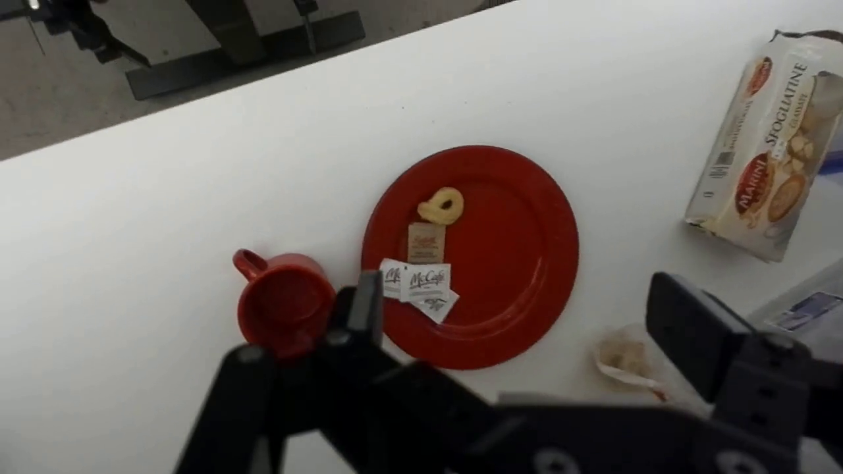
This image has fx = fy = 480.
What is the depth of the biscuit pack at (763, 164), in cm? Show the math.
True span ≈ 25.5 cm
Edges: (730, 242), (821, 29)
Apparent span = √((821 - 730)² + (242 - 29)²) = 232 px
Depth = focal length · true span / apparent span = 480 · 25.5 / 232 = 52.8 cm
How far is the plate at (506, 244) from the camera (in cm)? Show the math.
True span ≈ 25.6 cm
Edges: (435, 153), (511, 358)
Apparent span = √((511 - 435)² + (358 - 153)²) = 219 px
Depth = focal length · true span / apparent span = 480 · 25.6 / 219 = 56.1 cm
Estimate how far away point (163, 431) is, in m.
0.526
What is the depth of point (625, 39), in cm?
55.7
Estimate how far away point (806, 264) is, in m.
0.663
